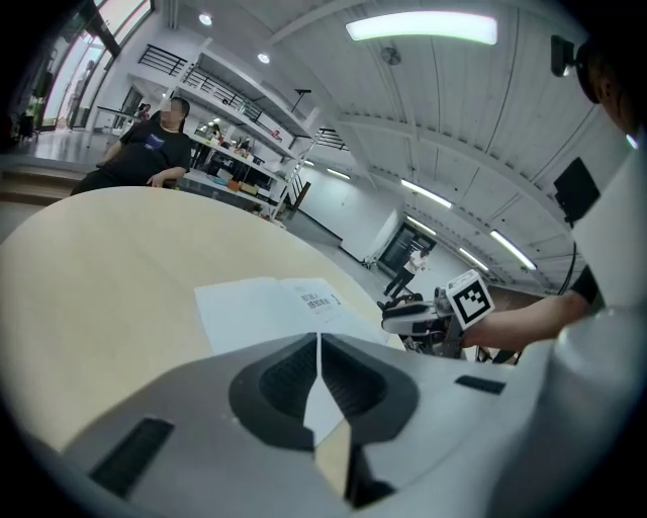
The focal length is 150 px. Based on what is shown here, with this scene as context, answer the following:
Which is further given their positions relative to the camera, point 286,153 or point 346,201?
point 346,201

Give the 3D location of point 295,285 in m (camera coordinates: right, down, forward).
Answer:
(-0.061, 0.065, 0.367)

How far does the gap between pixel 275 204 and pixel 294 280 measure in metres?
2.19

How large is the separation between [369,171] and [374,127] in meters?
2.10

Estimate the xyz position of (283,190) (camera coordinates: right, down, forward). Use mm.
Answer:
(-633, -1174, 2444)

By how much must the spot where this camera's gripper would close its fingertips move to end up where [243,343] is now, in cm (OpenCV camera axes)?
(-11.2, 6.0, 6.7)

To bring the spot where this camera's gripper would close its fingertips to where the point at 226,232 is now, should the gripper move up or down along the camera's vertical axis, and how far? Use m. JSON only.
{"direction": "up", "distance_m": 0.135}

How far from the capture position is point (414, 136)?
1.64m

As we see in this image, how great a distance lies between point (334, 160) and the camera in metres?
4.80

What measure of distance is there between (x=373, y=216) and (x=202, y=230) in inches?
204.46

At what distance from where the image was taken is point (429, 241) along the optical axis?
481.8 cm

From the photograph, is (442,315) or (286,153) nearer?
(442,315)

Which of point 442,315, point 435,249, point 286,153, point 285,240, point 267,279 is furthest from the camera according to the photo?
point 435,249

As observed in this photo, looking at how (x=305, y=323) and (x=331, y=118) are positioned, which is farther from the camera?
(x=331, y=118)

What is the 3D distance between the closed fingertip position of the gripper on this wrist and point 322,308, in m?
0.24

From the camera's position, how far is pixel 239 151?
154.3cm

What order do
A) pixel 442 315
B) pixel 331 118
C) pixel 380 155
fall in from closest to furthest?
pixel 442 315
pixel 331 118
pixel 380 155

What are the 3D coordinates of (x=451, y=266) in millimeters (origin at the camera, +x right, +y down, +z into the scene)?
(4804, 271, 4606)

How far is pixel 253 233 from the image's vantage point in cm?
51.6

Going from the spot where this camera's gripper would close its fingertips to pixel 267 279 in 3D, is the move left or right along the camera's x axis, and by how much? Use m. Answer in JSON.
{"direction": "left", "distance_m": 0.128}

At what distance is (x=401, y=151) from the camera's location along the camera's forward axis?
250.8 cm

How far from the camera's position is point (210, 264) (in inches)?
10.37

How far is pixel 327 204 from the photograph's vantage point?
5573mm

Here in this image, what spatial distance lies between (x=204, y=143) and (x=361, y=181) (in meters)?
4.86

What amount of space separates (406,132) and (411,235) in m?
4.08

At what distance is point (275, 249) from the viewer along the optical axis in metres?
0.50

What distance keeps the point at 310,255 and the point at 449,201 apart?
10.701 feet
